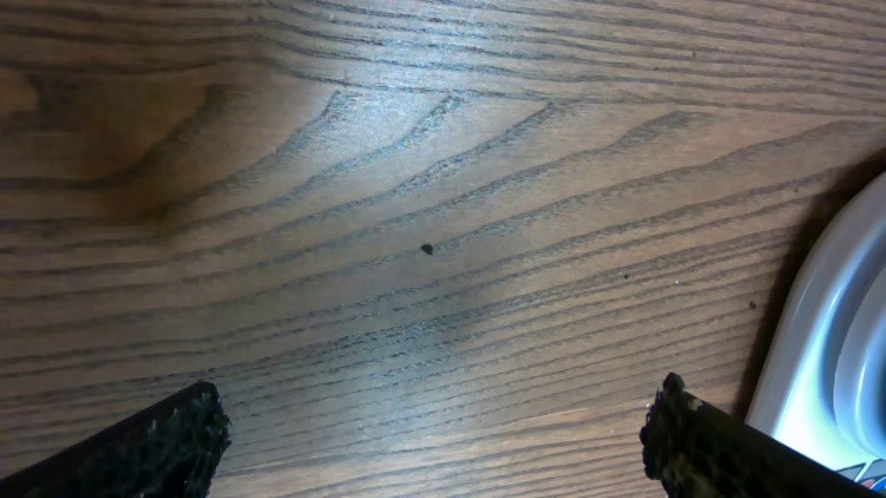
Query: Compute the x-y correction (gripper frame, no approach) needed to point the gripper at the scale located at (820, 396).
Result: right: 169 mm and down: 75 mm
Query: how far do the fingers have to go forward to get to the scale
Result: ~81 mm
